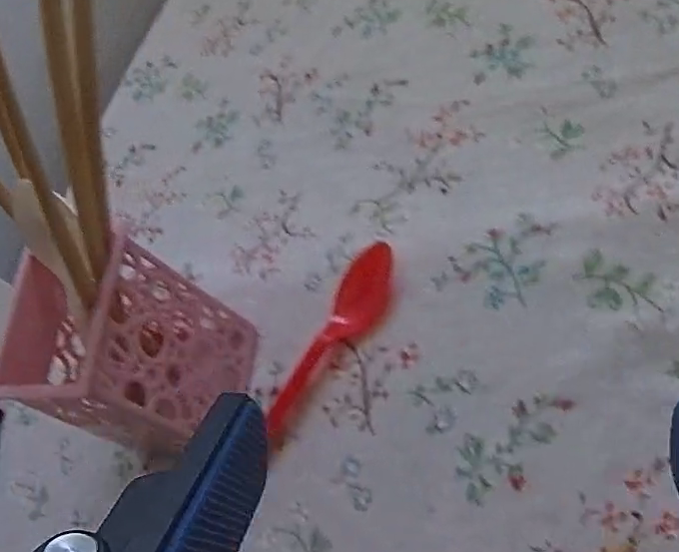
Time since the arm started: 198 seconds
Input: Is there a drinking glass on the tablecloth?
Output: No, there isn't.
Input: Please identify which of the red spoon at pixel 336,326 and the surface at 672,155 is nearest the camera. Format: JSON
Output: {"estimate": "surface at 672,155"}
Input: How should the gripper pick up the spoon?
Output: Close gently around its handle.
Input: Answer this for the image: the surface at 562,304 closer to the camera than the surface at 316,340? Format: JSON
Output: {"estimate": true}
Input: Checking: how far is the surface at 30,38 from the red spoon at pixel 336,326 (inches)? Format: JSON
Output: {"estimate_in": 17.8}
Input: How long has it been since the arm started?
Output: 198 seconds
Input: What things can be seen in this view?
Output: Red spoon, pink holder, wooden sticks, floral tablecloth, gripper fingers
